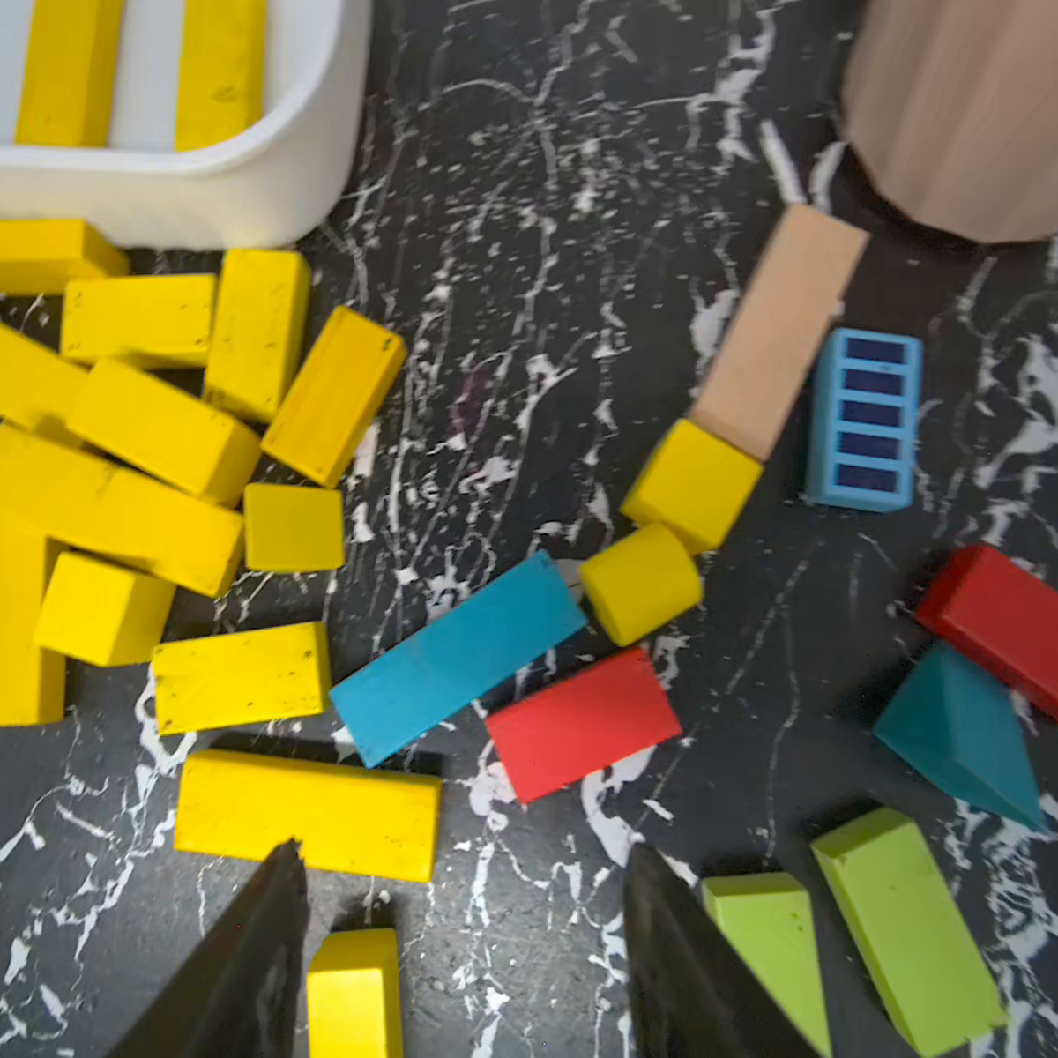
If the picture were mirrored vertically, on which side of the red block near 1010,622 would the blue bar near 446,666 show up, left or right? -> Left.
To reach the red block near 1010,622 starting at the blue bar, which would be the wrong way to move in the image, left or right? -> Left.
